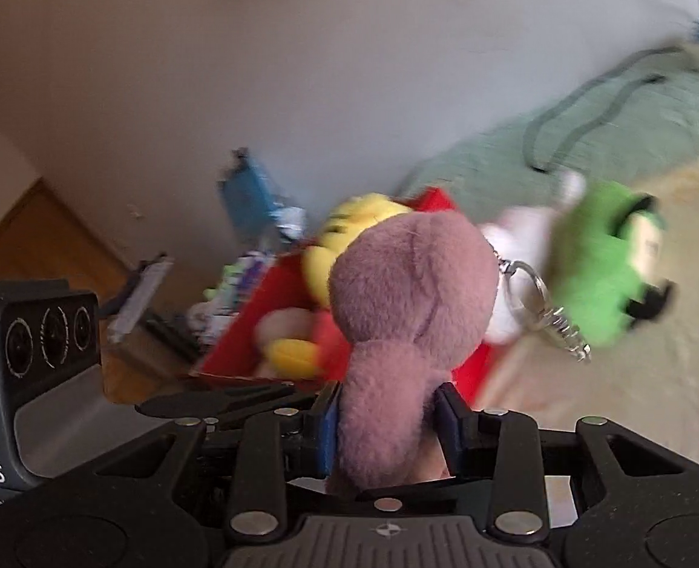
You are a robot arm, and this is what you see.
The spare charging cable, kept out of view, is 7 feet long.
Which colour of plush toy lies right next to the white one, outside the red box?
The green one
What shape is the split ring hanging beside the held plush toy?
A round loop
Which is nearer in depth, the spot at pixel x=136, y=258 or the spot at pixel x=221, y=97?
The spot at pixel x=221, y=97.
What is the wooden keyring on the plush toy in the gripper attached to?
The keyring is metal, not wooden; it's attached to the plush
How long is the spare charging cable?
7 feet
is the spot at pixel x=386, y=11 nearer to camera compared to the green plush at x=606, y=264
No.
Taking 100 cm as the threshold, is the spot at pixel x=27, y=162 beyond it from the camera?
Yes.
